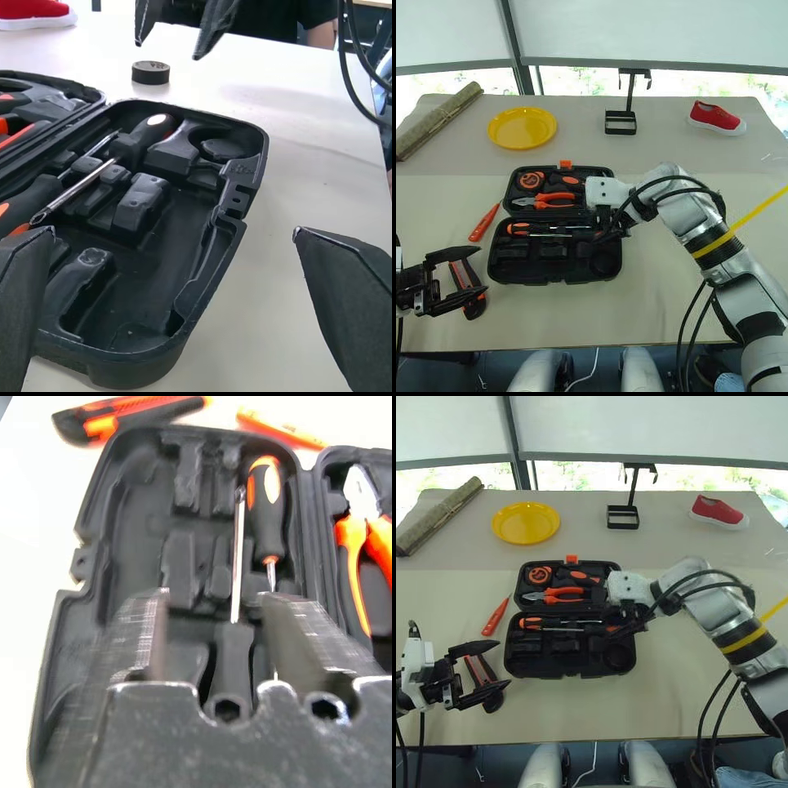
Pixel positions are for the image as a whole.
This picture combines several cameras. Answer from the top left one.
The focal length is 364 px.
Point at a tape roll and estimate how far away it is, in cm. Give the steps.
Location: (152, 70)
Edge pixels: (131, 73), (169, 73)
Size in the image = 169 - 131 = 38 px
Physical size ~ 4.8 cm
Depth = focal length * physical size / size in the image = 364 * 4.8 / 38 = 46.0 cm
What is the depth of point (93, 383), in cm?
14.4
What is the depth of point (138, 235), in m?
0.20
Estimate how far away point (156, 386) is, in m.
0.15
